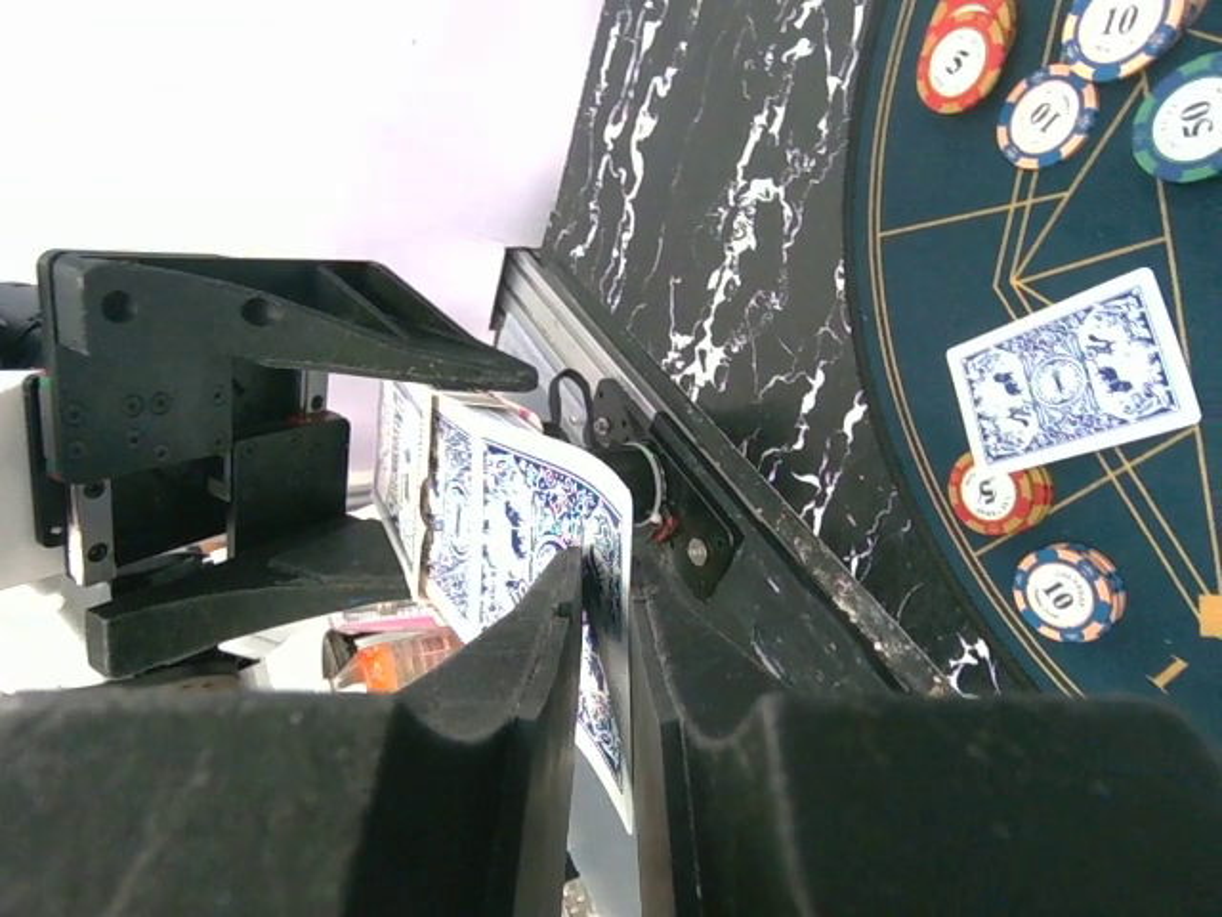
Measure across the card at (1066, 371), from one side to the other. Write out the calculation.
Actual size ≈ 6.3 cm
Edges: (1046, 310), (1093, 451)
Apparent size = sqrt((1093 - 1046)^2 + (451 - 310)^2) = 149 px
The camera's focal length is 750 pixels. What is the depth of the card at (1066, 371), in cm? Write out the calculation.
Depth = focal length * actual size / apparent size = 750 * 6.3 / 149 = 31.7 cm
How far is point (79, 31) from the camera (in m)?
0.494
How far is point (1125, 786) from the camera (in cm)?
3.1
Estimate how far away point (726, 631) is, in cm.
53.6
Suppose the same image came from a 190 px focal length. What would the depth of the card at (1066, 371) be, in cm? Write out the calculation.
Depth = focal length * actual size / apparent size = 190 * 6.3 / 149 = 8.0 cm
